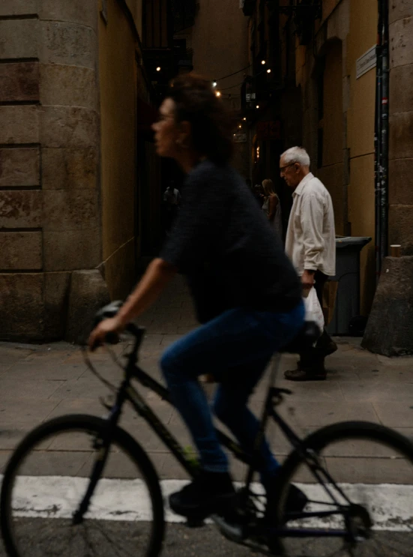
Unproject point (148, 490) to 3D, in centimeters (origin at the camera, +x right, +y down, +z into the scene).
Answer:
(-22, 79, 279)

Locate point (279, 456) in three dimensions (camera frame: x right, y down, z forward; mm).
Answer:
(394, 953, 4016)

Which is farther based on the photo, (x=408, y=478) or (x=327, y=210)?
(x=327, y=210)

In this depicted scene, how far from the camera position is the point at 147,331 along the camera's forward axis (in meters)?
8.24

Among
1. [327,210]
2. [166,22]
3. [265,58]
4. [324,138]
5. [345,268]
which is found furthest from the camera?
[265,58]

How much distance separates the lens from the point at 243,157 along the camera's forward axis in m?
34.1

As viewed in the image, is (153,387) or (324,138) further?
(324,138)

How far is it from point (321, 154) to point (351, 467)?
10.3 metres

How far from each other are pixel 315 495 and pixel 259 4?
24.7 metres

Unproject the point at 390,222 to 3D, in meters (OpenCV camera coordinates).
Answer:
(1.79, -0.55, 7.29)

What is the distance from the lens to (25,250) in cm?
753

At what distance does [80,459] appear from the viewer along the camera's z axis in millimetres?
2975

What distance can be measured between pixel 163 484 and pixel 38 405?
1842 mm

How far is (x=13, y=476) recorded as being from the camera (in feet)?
9.38

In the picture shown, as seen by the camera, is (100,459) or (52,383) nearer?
(100,459)

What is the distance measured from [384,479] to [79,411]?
3104mm

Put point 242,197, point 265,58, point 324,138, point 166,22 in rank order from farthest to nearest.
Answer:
point 265,58 > point 166,22 > point 324,138 > point 242,197

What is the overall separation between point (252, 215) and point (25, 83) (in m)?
5.41

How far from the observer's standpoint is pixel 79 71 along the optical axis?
298 inches

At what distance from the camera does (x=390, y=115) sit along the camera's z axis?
721cm

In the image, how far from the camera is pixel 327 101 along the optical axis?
39.1 ft

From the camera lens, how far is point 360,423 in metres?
2.68

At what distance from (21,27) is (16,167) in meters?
1.37
